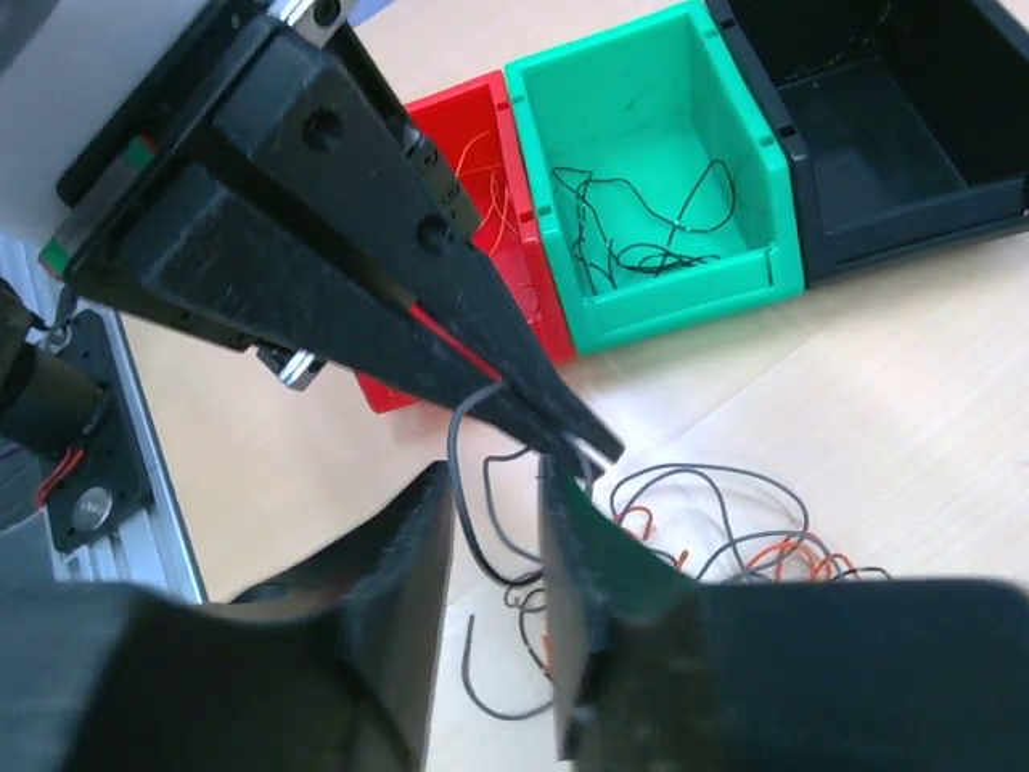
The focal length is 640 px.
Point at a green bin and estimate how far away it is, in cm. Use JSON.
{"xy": [663, 193], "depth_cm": 40.2}
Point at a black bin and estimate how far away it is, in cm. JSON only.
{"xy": [894, 100], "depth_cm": 38.5}
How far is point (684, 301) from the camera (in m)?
0.327
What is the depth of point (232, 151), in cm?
11.4
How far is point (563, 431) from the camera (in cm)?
16.6
